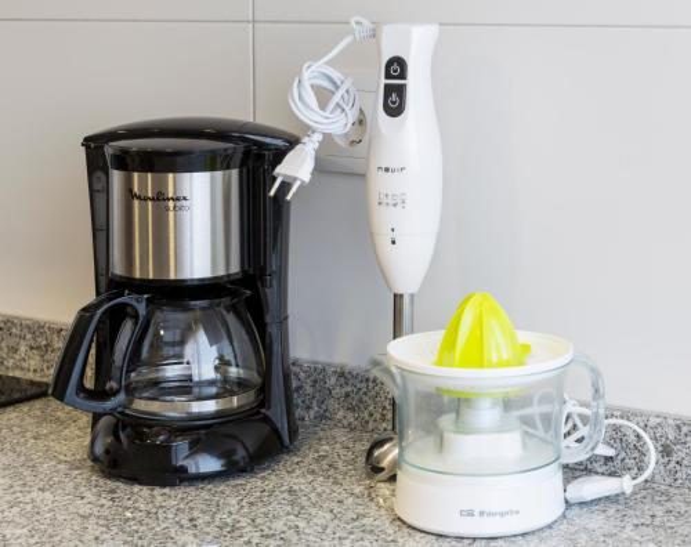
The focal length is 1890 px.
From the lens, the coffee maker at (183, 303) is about 1.6 meters away.
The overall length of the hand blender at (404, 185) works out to 0.4 meters.
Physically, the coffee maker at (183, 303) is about 0.3 meters in length.
